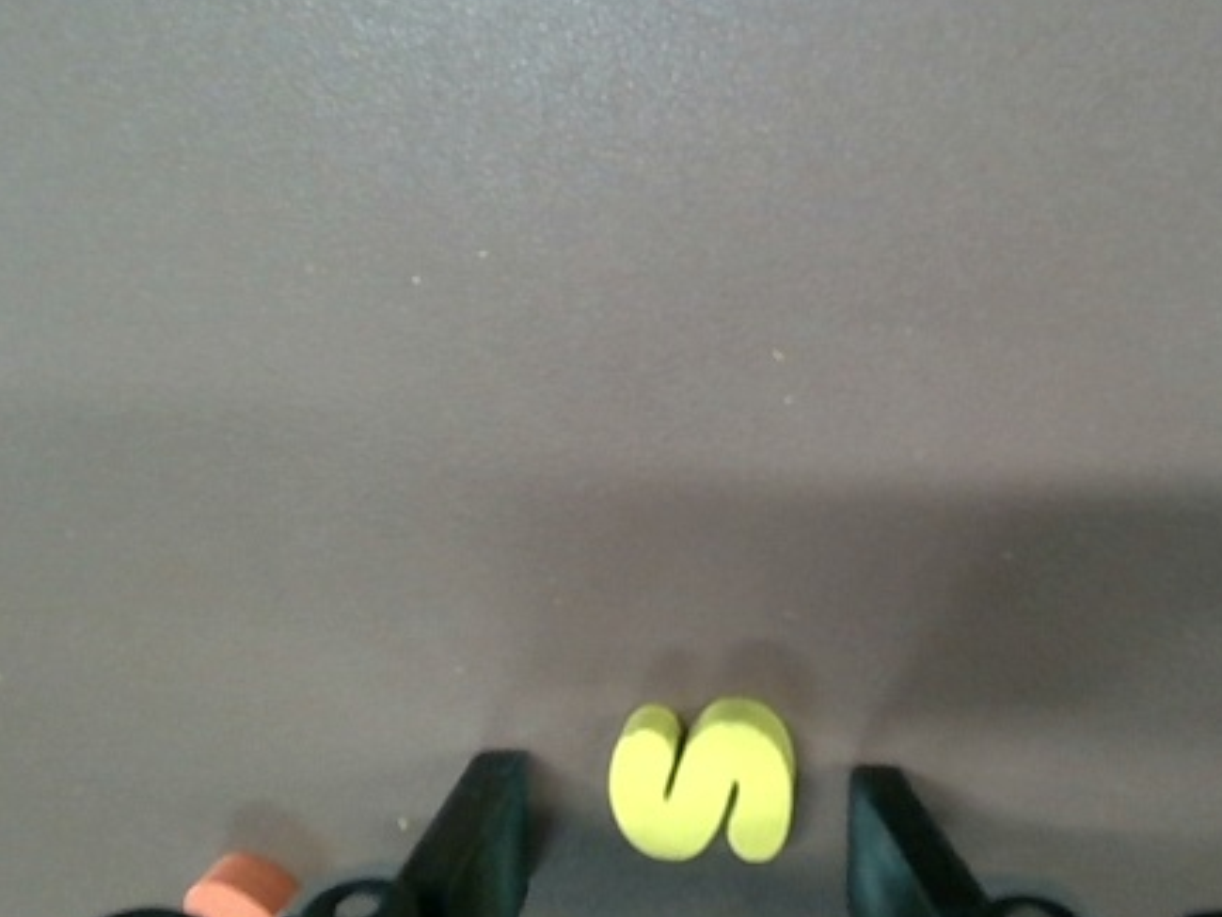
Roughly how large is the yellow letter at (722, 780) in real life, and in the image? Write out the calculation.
True span ≈ 2.4 cm
Opposite edges: (611, 780), (791, 780)
Span in pixels = 791 - 611 = 180 px
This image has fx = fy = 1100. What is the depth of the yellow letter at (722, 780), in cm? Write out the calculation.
Distance = focal length · true span / span in pixels = 1100 · 2.4 / 180 = 14.7 cm
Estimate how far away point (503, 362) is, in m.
0.149
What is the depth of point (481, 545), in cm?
15.2
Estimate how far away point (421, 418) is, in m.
0.150
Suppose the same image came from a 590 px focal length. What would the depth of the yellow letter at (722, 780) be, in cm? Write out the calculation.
Distance = focal length · true span / span in pixels = 590 · 2.4 / 180 = 7.9 cm
